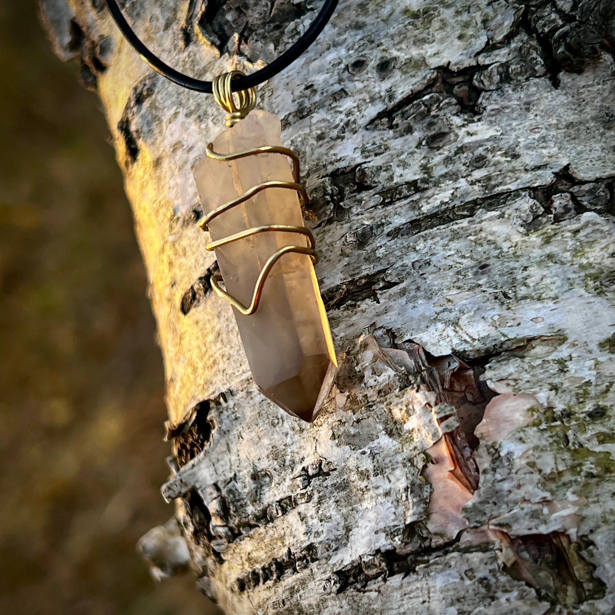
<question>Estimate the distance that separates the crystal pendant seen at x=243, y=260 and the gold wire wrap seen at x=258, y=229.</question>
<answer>6 mm.</answer>
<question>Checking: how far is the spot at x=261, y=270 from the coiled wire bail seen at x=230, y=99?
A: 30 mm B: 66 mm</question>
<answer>A</answer>
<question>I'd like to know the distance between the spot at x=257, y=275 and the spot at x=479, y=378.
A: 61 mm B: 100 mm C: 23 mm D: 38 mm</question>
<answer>D</answer>
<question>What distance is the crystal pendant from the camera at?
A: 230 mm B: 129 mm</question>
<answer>B</answer>
